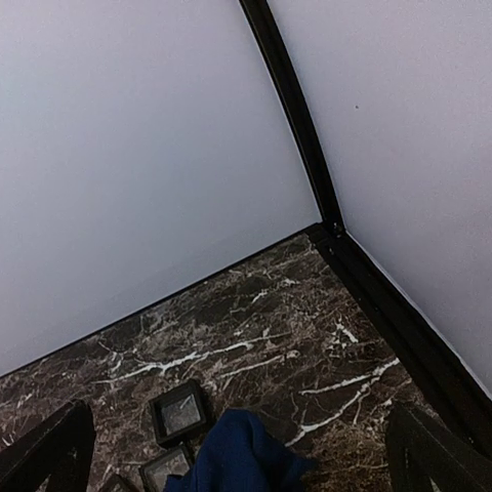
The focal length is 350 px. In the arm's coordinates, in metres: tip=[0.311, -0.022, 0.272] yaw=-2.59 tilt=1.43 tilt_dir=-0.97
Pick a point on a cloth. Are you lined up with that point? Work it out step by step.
Cloth: at (240, 458)
Spot straight below the gripper: below the picture
Error right in the picture ≈ -0.085 m
Error up in the picture ≈ 0.077 m
Picture right, in the arm's axes = (cos(yaw), sin(yaw)) = (cos(-2.59), sin(-2.59)) = (-0.852, -0.524)
Picture up, in the arm's axes = (-sin(yaw), cos(yaw)) = (0.524, -0.852)
Move = error right × picture right + error up × picture up = -0.085 × (-0.852, -0.524) + 0.077 × (0.524, -0.852) = (0.113, -0.021) m
Target = tip + move = (0.311, -0.022) + (0.113, -0.021) = (0.424, -0.043) m
Length of the move = √(0.113² + (-0.021)²) = 0.115 m
Lined up (within 0.02 m)? 0.115 ≥ 0.02, so no
